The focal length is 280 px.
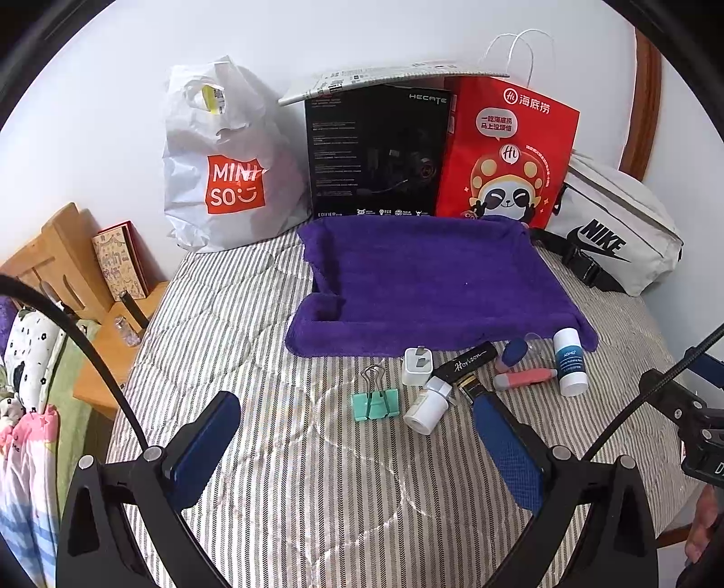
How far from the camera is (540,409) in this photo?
0.766 feet

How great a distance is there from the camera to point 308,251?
34.6cm

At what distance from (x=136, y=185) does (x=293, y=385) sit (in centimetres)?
60.9

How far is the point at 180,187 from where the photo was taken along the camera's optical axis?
1.041 ft

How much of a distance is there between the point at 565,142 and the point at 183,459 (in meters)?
0.571

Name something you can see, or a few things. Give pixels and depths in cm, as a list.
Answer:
- black Horizon box (466, 362): 26.5 cm
- purple towel (435, 290): 34.0 cm
- green binder clip (374, 403): 23.7 cm
- white charger plug (417, 367): 24.6 cm
- white tube (428, 410): 21.8 cm
- black Hecate box (376, 154): 36.4 cm

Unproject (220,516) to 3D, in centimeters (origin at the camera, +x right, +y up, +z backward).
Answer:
(-11.8, -17.6, -17.0)

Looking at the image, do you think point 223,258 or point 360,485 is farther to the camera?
point 223,258

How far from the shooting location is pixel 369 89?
287 mm

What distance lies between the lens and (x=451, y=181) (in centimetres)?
38.2

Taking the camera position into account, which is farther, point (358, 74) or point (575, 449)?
point (358, 74)

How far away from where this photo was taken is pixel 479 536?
158 mm

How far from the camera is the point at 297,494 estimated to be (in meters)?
0.191

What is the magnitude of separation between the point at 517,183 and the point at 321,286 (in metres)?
0.361

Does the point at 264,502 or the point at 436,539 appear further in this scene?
the point at 264,502

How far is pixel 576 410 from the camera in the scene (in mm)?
226

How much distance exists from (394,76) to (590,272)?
42.8 cm

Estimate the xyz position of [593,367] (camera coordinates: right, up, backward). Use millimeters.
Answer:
(309, -71, -260)
